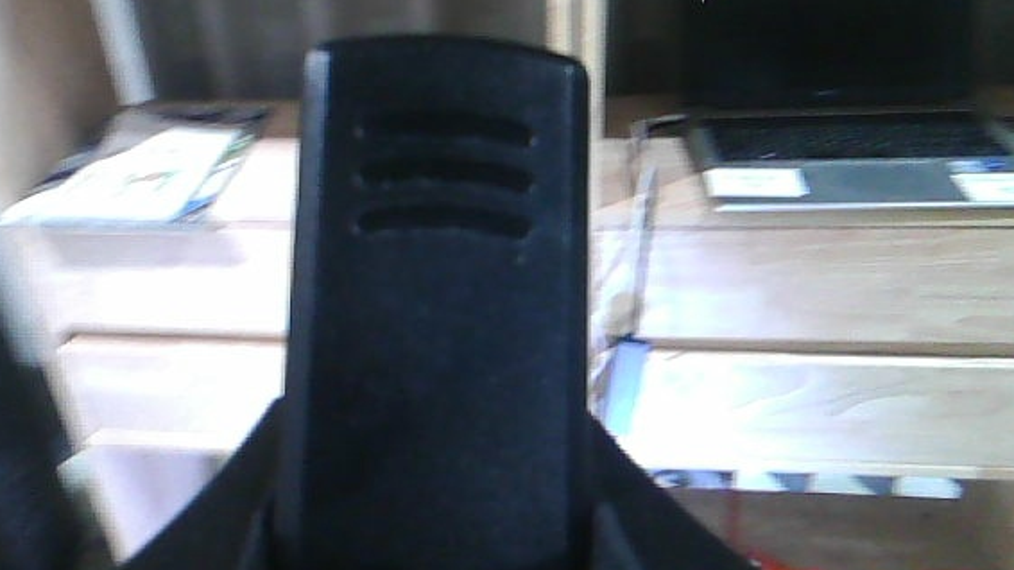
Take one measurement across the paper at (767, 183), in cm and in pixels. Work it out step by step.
Actual span ≈ 9.3 cm
Opposite edges: (704, 183), (807, 183)
Span in the image = 807 - 704 = 103 px
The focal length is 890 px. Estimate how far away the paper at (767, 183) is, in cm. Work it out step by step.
Depth = focal length × actual span / span in the image = 890 × 9.3 / 103 = 80.4 cm
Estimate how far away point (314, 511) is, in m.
0.091
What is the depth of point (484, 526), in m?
0.093
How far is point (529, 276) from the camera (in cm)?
10.1
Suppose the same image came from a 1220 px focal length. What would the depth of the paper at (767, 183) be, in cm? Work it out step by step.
Depth = focal length × actual span / span in the image = 1220 × 9.3 / 103 = 110.2 cm
